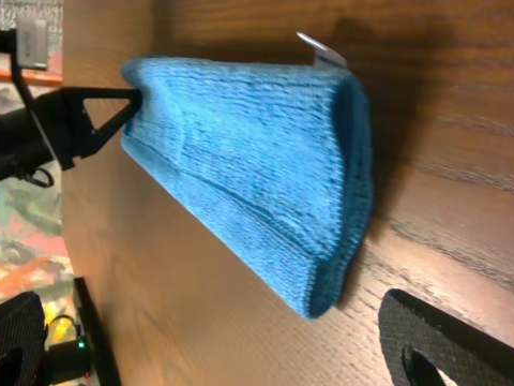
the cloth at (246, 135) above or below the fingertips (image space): above
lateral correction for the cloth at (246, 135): right
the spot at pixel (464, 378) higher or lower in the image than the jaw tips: lower
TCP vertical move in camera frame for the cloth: up
